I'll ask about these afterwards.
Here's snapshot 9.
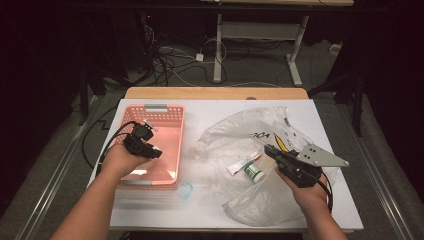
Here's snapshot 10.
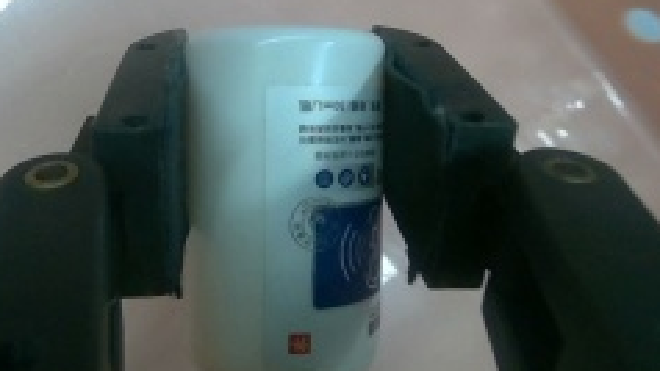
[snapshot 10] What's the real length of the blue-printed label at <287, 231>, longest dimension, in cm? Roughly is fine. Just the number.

4

